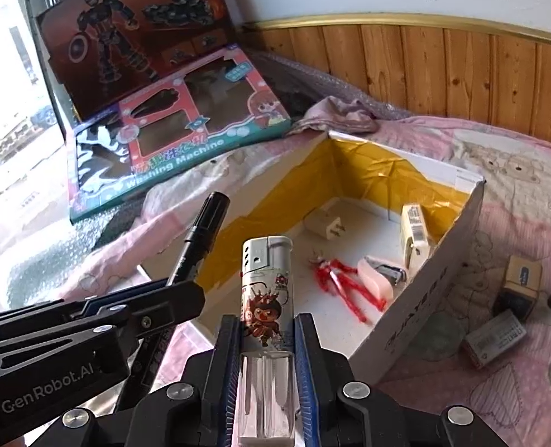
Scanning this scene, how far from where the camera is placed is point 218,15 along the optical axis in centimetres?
72.7

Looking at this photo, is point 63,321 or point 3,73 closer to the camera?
point 63,321

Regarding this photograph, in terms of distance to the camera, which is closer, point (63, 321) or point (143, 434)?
point (143, 434)

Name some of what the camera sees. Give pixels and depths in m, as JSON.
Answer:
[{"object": "open white cardboard box", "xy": [424, 313], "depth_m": 0.305}]

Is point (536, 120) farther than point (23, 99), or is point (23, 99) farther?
point (23, 99)

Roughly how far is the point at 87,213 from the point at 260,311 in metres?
0.596

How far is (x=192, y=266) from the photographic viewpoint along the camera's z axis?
173mm

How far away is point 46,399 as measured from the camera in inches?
2.73

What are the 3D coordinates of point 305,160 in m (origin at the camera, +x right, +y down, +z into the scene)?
(0.039, -0.084, 0.450)

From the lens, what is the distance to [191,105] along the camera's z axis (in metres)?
0.705

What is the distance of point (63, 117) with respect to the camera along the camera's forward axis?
869mm

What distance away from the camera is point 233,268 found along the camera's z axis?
0.428 metres

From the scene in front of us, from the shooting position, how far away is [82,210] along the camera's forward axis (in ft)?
1.954

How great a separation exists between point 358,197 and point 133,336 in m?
0.421

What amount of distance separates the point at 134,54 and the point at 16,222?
10.782ft

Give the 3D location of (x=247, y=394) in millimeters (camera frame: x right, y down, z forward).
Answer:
(-9, 57, 104)

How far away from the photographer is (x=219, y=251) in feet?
1.325

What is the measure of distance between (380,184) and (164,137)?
17.81 inches
